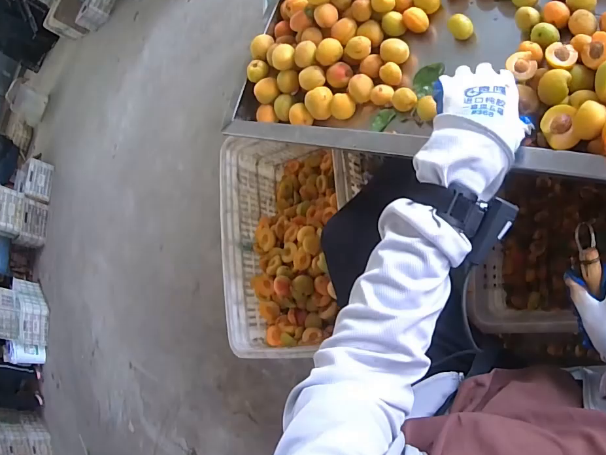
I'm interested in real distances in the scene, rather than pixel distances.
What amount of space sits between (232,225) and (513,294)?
636 millimetres

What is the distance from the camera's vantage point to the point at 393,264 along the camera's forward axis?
0.344 m

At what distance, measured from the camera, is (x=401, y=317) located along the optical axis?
33.1cm

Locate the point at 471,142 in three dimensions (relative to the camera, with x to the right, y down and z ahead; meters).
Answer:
(0.148, -0.074, 0.327)

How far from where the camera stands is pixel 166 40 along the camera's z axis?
191.0cm

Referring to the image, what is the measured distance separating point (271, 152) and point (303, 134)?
0.480 metres

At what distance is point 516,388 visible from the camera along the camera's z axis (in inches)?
15.20

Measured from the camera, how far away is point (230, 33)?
154.4cm

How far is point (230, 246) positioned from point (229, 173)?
0.180m

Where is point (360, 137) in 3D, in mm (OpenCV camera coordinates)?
(75, -119, 516)

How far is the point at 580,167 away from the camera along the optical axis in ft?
1.103

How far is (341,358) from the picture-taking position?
327mm

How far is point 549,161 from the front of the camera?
36.1 centimetres

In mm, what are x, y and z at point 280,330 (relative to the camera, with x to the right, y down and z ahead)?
(-57, 222, 862)

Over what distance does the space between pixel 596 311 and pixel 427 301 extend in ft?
0.607

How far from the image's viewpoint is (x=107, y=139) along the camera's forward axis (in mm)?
2130

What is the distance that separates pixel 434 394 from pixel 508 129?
0.327m
